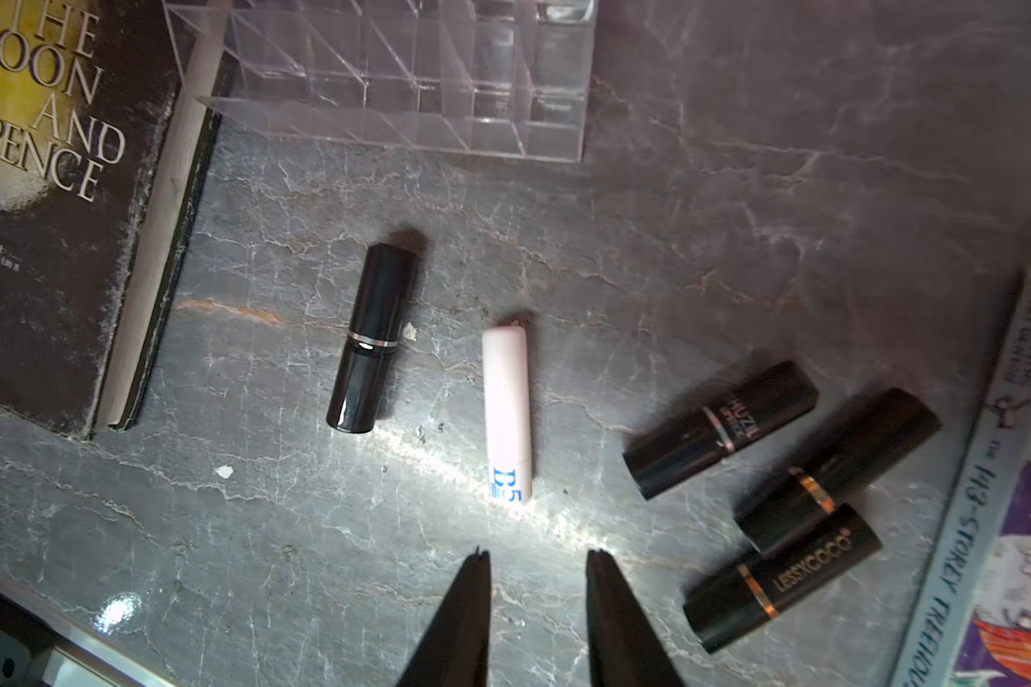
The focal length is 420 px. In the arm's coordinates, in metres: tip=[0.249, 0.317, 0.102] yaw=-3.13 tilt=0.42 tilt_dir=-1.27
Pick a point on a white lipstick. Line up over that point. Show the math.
White lipstick: at (505, 416)
Going straight down, the gripper lands at: (559, 450)
Gap right in the picture: about -0.022 m
Gap up in the picture: about 0.017 m
Picture right, in the arm's axes = (cos(yaw), sin(yaw)) = (cos(-3.13), sin(-3.13)) = (-1.000, -0.012)
Picture up, in the arm's axes = (-sin(yaw), cos(yaw)) = (0.012, -1.000)
Move = gap right * picture right + gap up * picture up = -0.022 * (-1.000, -0.012) + 0.017 * (0.012, -1.000) = (0.022, -0.017) m
New position = tip + move = (0.249, 0.317) + (0.022, -0.017) = (0.271, 0.300) m
Distance to move = sqrt(0.022^2 + (-0.017)^2) = 0.028 m
Already lined up (within 0.02 m)? 0.028 >= 0.02, so no
